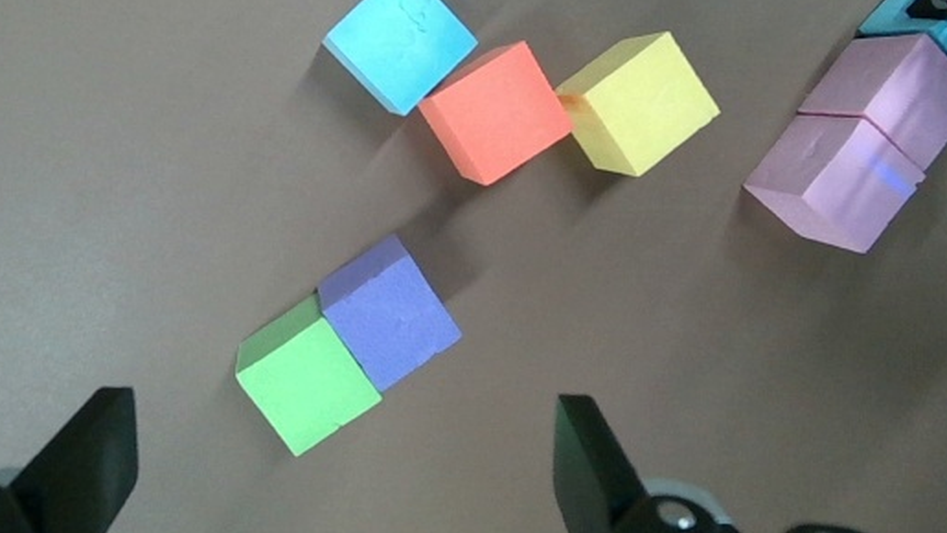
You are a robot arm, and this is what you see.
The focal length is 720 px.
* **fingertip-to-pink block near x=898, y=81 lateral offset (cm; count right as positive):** +32.1
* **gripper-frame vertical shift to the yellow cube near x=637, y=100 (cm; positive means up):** +7.6
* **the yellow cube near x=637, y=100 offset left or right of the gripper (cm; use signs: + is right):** +15.1
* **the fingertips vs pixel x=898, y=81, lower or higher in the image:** lower
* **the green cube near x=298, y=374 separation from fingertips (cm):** 24.4
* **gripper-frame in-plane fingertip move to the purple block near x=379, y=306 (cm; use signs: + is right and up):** +0.3, -3.9
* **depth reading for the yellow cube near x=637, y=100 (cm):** 41.1
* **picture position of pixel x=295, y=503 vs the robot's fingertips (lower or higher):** lower
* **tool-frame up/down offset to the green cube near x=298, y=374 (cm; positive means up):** -7.7
